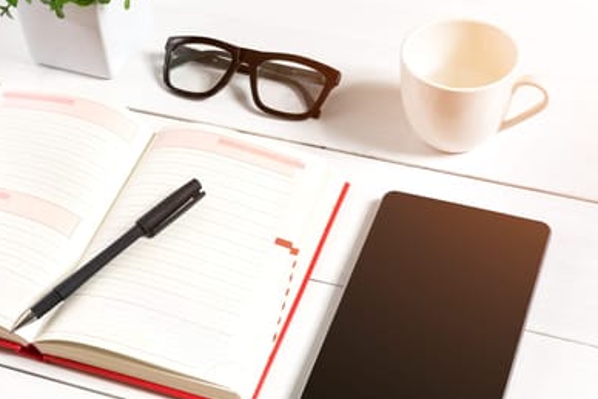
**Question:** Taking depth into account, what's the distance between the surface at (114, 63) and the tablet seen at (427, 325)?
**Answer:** Somewhere around 1.1 feet.

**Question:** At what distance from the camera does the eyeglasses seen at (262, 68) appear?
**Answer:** Somewhere near 4.4 feet.

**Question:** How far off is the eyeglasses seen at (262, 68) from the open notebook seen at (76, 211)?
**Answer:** About 0.7 feet.

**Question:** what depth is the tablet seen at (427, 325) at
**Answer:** Somewhere near 3.8 feet.

